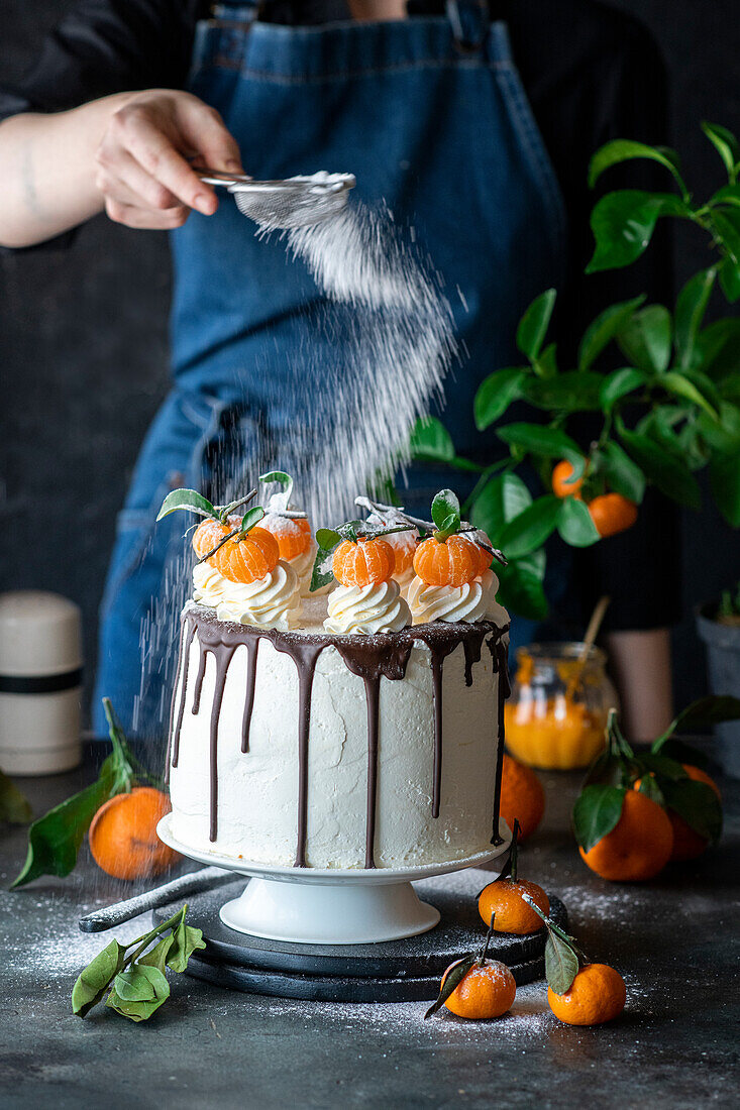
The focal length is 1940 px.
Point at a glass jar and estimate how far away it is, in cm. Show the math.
Location: (558, 706)
Opposite edges: (548, 769), (567, 643)
Apparent size = √((567 − 548)² + (769 − 643)²) = 127 px
Physical size ≈ 9.1 cm
Distance = focal length × physical size / apparent size = 1940 × 9.1 / 127 = 139.0 cm
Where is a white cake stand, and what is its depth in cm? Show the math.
Location: (330, 897)
Opposite edges: (161, 837), (494, 877)
Apparent size = √((494 − 161)² + (877 − 837)²) = 335 px
Physical size ≈ 17.5 cm
Distance = focal length × physical size / apparent size = 1940 × 17.5 / 335 = 101.3 cm
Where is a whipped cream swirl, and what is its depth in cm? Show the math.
Location: (251, 597)
Opposite edges: (195, 588), (300, 603)
Apparent size = √((300 − 195)² + (603 − 588)²) = 106 px
Physical size ≈ 5.4 cm
Distance = focal length × physical size / apparent size = 1940 × 5.4 / 106 = 98.8 cm
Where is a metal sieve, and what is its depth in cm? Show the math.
Location: (285, 198)
Opposite edges: (200, 179), (345, 201)
Apparent size = √((345 − 200)² + (201 − 179)²) = 147 px
Physical size ≈ 8.9 cm
Distance = focal length × physical size / apparent size = 1940 × 8.9 / 147 = 117.5 cm
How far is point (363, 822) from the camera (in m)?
0.97
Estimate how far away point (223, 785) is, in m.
0.98
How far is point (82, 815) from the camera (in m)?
1.11
